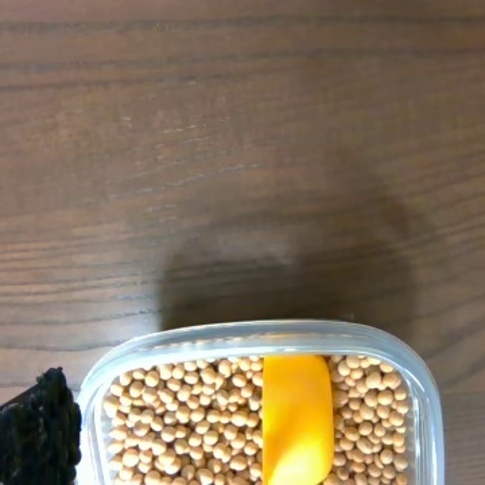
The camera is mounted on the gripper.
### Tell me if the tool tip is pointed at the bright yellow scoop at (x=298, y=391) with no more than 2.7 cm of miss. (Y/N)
N

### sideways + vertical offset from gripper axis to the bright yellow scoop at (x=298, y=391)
0.9 cm to the right; 6.6 cm down

